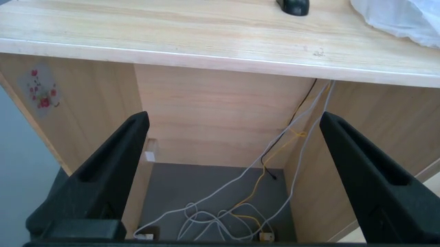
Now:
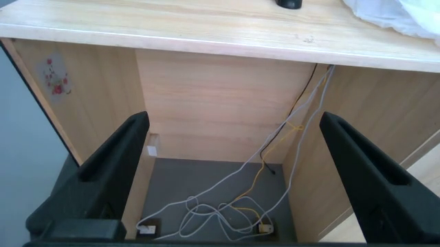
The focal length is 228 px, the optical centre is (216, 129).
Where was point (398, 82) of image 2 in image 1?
[409, 92]
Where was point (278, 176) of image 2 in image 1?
[280, 182]
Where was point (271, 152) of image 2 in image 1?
[273, 158]
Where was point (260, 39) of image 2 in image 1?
[264, 53]
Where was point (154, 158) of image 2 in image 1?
[152, 163]
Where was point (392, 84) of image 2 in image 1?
[403, 94]
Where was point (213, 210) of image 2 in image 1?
[212, 218]
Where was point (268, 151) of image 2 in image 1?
[270, 157]
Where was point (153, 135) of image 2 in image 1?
[151, 140]
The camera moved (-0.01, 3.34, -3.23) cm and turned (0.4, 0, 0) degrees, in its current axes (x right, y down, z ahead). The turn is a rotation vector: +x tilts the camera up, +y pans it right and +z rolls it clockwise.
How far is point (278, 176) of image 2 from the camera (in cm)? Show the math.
Match in image 1: (280, 182)
Lens distortion: small
Corrected for the turn = (280, 182) rotated by (-0.4, 0, 0) degrees = (280, 184)
Shift in y = 184 - 176 = 8 px, too small to triangulate
Depth: about 124.8 cm
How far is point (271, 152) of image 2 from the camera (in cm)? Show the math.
Match in image 1: (273, 158)
Lens distortion: small
Corrected for the turn = (273, 158) rotated by (-0.4, 0, 0) degrees = (273, 160)
Shift in y = 160 - 152 = 8 px, too small to triangulate
Depth: about 123.5 cm
